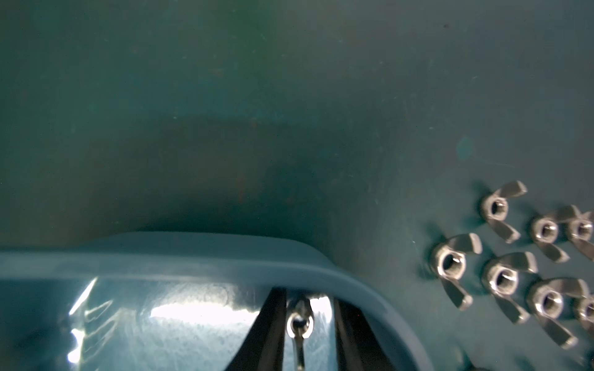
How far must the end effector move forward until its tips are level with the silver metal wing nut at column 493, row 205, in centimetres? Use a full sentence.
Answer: Along the tool axis, the silver metal wing nut at column 493, row 205 sits beyond the tool tip by 5.7 cm.
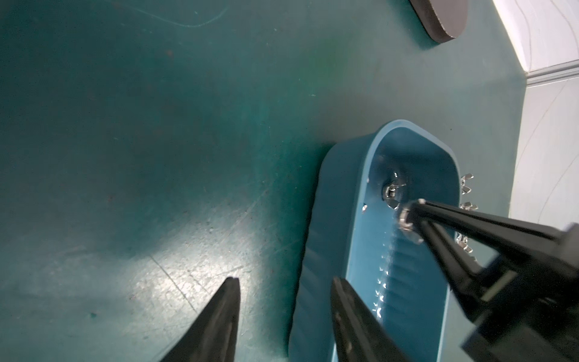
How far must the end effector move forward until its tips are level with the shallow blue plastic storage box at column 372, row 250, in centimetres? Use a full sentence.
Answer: Along the tool axis, the shallow blue plastic storage box at column 372, row 250 sits beyond the tool tip by 11.7 cm.
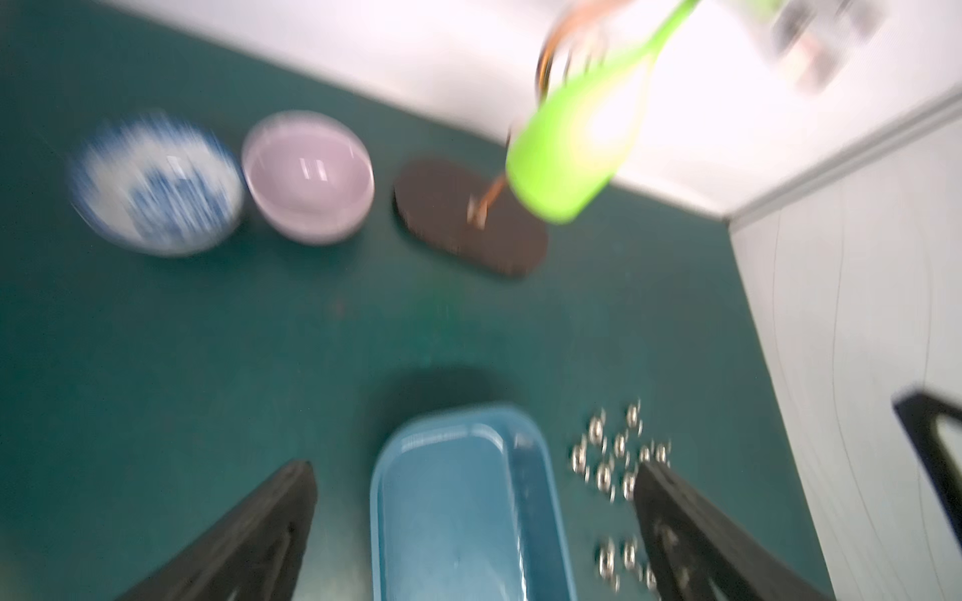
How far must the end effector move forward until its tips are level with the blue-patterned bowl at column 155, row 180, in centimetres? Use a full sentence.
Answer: Along the tool axis, the blue-patterned bowl at column 155, row 180 sits beyond the tool tip by 25.6 cm.
